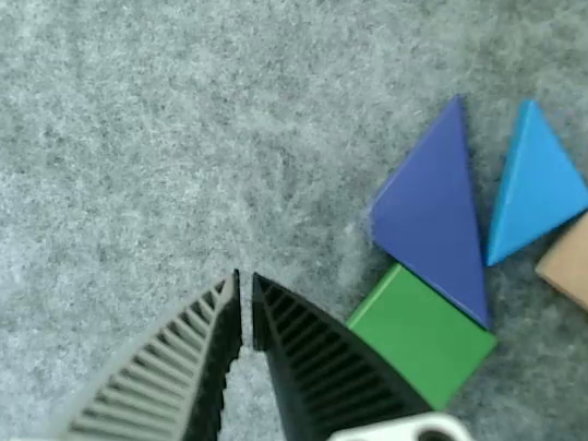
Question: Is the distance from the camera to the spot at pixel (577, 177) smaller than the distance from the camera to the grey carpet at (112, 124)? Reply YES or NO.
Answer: YES

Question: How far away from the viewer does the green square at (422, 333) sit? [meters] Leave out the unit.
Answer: 0.138

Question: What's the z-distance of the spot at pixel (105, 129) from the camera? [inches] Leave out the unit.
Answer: 6.2

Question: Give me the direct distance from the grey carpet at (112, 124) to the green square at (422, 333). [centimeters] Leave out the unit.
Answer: 11.3

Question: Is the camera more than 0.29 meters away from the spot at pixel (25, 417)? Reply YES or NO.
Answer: NO

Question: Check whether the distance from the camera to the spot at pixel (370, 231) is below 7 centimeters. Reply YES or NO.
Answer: NO

